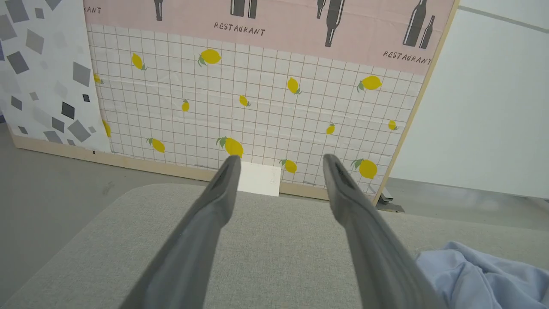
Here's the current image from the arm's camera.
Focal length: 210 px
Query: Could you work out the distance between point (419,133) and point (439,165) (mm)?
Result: 244
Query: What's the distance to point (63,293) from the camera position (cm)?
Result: 21.6
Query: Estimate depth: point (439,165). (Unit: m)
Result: 1.089
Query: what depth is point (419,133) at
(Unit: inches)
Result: 40.2
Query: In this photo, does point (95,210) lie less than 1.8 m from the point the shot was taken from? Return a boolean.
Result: true
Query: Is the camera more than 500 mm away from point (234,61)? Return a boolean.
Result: true
